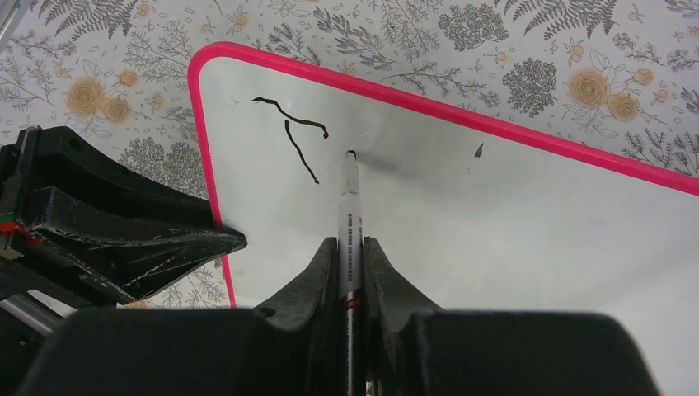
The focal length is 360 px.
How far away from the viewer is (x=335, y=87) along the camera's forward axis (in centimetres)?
15.9

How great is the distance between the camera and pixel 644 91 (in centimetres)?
37.1

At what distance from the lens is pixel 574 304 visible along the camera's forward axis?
21.1cm

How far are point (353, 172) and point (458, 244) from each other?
0.082 meters

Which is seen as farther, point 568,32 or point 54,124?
point 54,124

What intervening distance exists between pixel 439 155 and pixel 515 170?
0.114 ft

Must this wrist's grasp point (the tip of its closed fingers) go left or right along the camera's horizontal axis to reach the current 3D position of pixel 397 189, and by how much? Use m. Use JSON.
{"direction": "right", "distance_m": 0.024}

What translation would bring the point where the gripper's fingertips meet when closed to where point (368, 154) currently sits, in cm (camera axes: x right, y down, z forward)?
(0.8, -4.2, 3.0)

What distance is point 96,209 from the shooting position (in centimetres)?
18.5

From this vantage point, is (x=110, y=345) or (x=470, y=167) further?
(x=470, y=167)

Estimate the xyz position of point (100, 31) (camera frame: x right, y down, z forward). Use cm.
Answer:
(-29.5, -19.9, 41.1)

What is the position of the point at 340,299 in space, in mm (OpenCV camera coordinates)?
(-4, 29, 107)

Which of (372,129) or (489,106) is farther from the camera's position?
(489,106)

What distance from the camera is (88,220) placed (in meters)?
0.179

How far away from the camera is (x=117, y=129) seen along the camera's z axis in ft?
1.331

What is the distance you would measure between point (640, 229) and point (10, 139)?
59.6 centimetres

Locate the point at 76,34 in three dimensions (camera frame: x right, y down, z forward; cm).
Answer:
(-32.4, -19.7, 41.3)

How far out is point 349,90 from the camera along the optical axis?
0.159 m

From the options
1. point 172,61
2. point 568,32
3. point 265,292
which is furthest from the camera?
point 172,61

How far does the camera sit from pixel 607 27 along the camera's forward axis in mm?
376

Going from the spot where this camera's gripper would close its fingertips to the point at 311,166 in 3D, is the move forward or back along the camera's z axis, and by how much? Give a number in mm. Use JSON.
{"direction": "forward", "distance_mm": 44}

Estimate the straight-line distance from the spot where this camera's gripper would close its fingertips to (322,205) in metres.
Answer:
0.067

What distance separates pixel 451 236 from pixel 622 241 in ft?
0.267

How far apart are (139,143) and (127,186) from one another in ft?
0.742

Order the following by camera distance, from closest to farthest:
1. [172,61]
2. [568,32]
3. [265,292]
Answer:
[265,292] → [568,32] → [172,61]

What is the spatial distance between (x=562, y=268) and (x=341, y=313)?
0.150 metres

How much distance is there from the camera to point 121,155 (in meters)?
0.404
